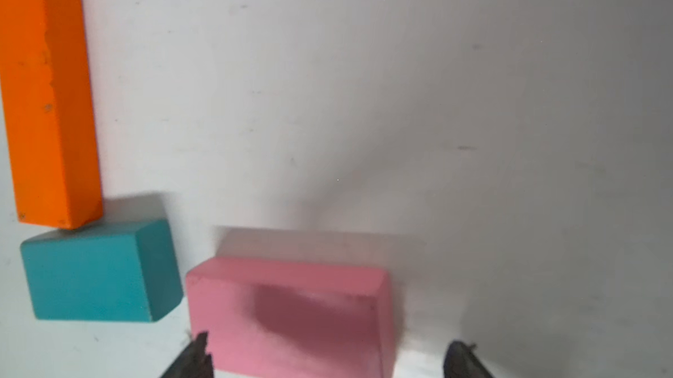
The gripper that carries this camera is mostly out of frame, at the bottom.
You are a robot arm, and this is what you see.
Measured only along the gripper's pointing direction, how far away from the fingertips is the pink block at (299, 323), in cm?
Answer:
1.0
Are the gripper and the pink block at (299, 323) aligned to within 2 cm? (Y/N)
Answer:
Y
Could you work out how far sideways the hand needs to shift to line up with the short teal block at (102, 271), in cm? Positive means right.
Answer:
-7.5
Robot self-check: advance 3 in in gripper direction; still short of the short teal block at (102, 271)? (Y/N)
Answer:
N
